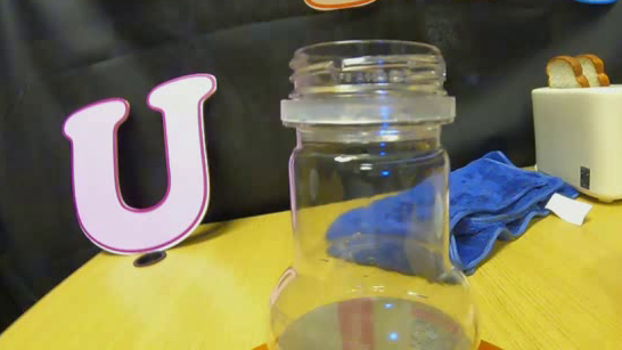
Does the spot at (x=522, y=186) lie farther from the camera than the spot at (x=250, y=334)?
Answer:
Yes.
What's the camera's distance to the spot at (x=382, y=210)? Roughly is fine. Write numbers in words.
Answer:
Eight centimetres.
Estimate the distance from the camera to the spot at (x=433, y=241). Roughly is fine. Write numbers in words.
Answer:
Nine centimetres.
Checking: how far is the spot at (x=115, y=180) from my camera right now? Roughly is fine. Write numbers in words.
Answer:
Sixty centimetres.
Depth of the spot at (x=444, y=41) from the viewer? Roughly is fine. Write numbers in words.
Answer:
Fifty-seven centimetres.
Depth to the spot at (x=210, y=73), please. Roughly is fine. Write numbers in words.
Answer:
Sixty centimetres.
